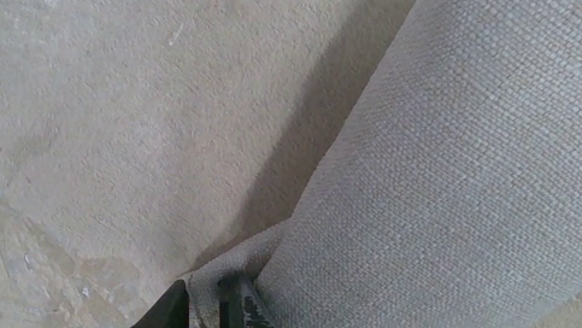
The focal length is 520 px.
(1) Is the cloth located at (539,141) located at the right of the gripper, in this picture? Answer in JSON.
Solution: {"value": true}
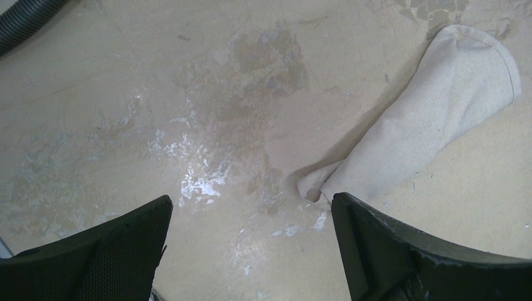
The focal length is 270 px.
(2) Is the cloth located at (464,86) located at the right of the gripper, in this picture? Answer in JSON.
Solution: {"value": true}
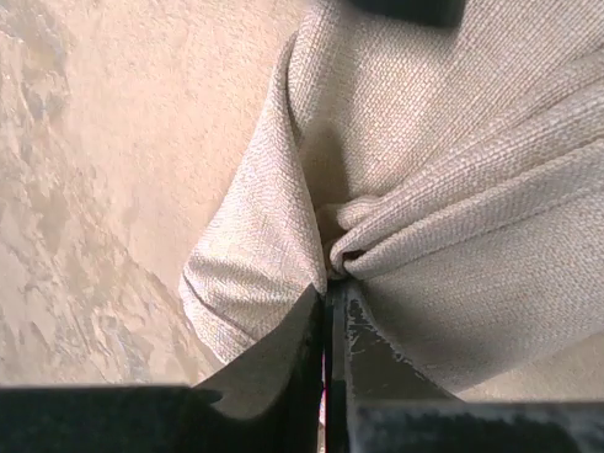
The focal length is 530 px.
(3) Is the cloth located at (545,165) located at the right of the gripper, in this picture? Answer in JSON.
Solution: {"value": true}
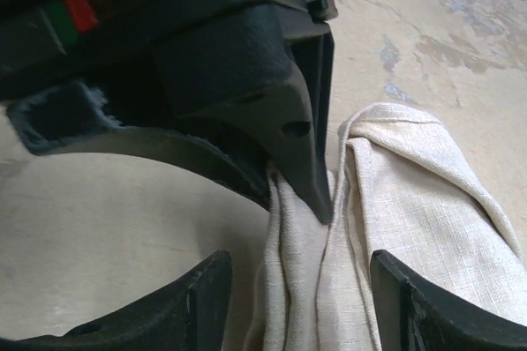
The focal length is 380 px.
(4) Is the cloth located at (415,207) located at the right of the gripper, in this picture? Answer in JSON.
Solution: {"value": true}
